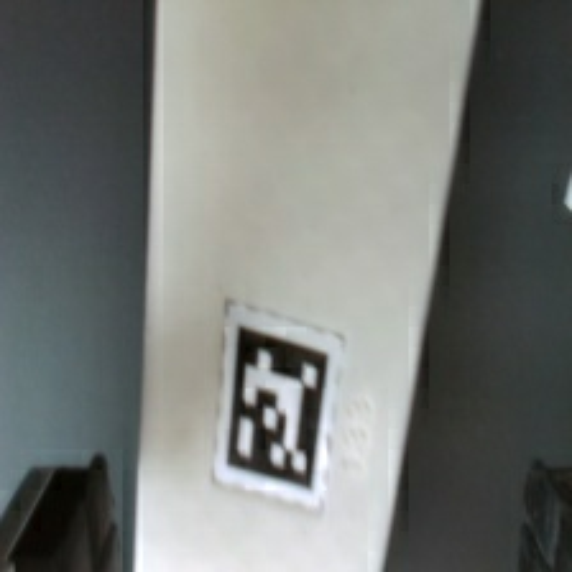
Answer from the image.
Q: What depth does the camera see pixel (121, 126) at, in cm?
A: 11.0
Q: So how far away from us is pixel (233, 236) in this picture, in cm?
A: 8.4
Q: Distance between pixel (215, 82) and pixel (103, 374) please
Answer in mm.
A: 72
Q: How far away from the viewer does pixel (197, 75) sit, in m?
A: 0.078
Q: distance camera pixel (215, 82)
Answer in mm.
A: 79
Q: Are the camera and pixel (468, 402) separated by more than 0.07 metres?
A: yes
